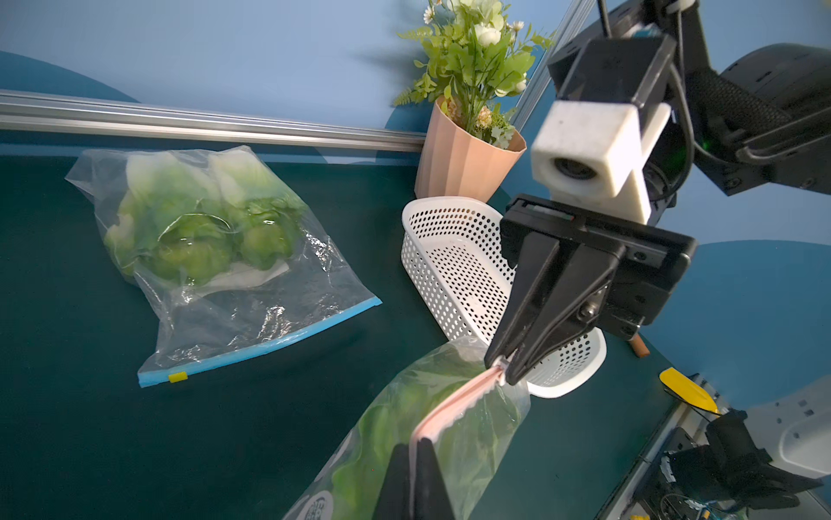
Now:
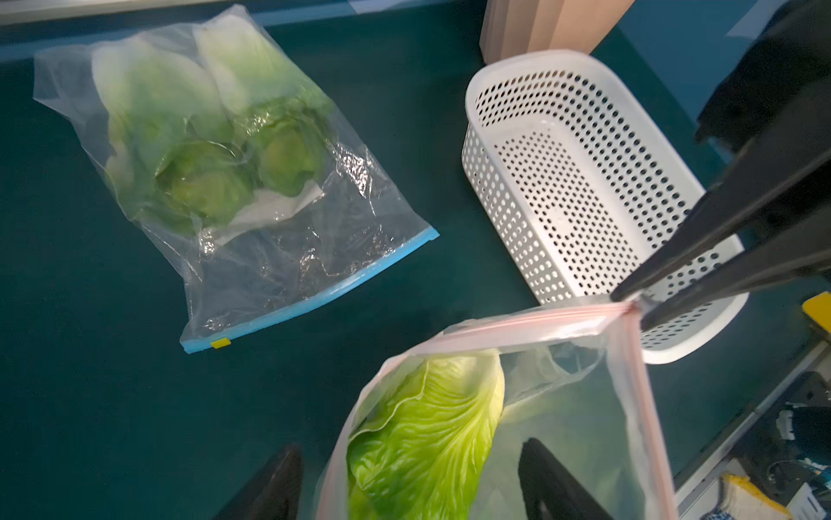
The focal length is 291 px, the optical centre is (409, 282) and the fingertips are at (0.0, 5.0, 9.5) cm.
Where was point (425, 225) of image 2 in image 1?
[371, 295]
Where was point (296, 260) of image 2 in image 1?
[261, 311]
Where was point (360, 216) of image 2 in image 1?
[318, 285]
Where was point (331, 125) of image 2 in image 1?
[305, 220]
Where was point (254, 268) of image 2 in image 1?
[223, 316]
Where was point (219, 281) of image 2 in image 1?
[190, 324]
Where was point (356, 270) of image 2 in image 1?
[312, 323]
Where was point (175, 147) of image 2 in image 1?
[184, 216]
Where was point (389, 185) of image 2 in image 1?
[345, 265]
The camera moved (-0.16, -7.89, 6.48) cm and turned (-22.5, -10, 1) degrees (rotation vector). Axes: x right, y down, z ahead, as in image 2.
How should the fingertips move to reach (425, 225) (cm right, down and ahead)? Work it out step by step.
Same point in image 1: (371, 295)
Lens distortion: small, but non-square pixels can throw off triangulation
Depth ≈ 31.3 cm
Right of the camera ≈ 1.7 cm
Down from the camera ≈ -5.8 cm
From the fingertips = (right, down, depth) − fingertips = (1.7, -5.8, 31.3) − (0.0, 5.0, 9.5) = (1.7, -10.8, 21.8) cm
Between the fingers? no
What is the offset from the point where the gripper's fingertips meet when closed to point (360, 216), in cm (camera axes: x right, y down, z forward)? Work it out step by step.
Same point in image 1: (318, 285)
Lens distortion: small, but non-square pixels can throw off triangulation
Depth ≈ 29.0 cm
Right of the camera ≈ -5.0 cm
Down from the camera ≈ -6.2 cm
From the fingertips = (right, down, depth) − fingertips = (-5.0, -6.2, 29.0) − (0.0, 5.0, 9.5) = (-5.0, -11.2, 19.5) cm
Between the fingers? no
